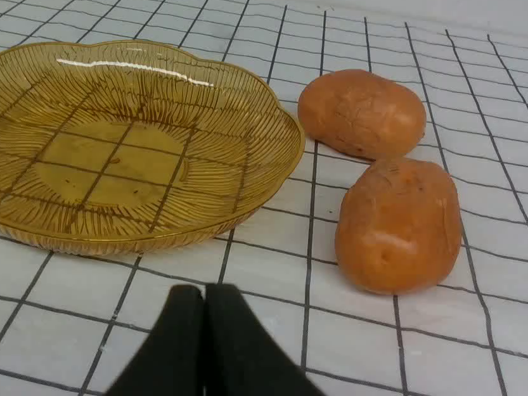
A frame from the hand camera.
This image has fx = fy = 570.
[request] In a 1x2 grid whose cells are indexed by increasing x, which cell contains the amber plate at (112, 147), column 1 or column 0?
(1) column 0
(2) column 1
[reply] 1
[request] If you faced the camera, which of your ears, left or right, would be farther from the potato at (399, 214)?
(1) right
(2) left
[reply] 1
[request] Would someone who claims the potato lies right of the image centre be mistaken?
(1) no
(2) yes
[reply] 1
